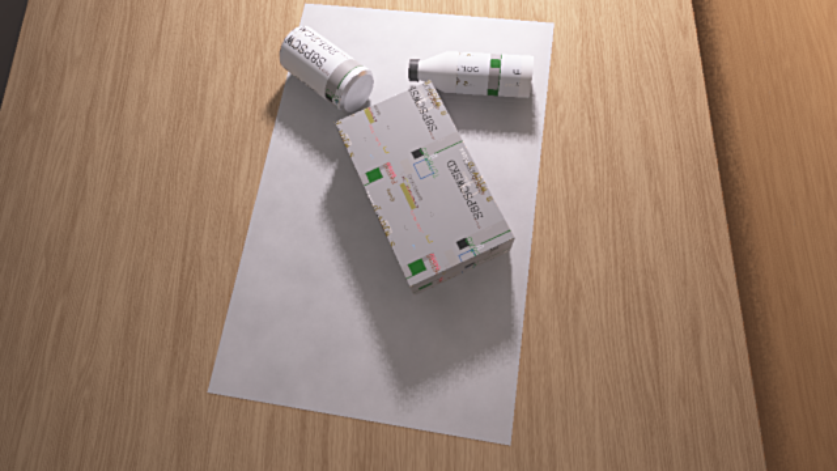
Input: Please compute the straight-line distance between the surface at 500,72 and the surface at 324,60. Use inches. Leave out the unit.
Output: 9.0
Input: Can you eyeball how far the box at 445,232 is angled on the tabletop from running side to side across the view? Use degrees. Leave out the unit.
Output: 65
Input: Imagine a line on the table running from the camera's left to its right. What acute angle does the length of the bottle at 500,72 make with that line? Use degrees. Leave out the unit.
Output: 7
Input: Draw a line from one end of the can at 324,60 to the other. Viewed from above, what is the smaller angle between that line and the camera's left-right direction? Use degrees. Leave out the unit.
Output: 40
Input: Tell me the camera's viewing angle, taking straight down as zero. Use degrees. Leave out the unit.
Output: 16
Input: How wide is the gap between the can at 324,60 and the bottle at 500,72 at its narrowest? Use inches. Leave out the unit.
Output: 1.9
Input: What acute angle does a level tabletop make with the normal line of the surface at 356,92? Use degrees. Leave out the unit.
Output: 1
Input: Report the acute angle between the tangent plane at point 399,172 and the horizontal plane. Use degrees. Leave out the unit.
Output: 0
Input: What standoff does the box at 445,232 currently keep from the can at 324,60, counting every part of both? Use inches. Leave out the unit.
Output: 1.2
